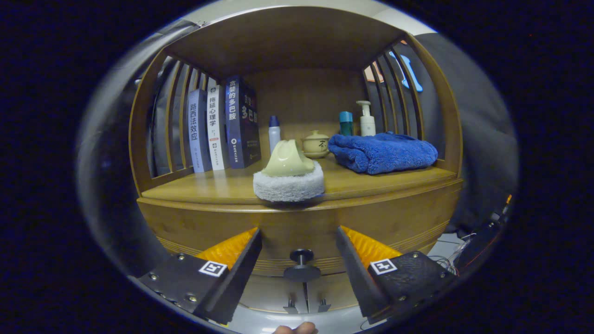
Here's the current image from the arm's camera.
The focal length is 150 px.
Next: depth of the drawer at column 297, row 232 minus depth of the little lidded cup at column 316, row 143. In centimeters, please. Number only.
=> -23.7
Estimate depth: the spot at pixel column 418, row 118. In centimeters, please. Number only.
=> 23.2
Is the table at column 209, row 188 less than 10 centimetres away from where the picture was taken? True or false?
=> false
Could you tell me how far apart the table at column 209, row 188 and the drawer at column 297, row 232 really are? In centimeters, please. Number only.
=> 14.2
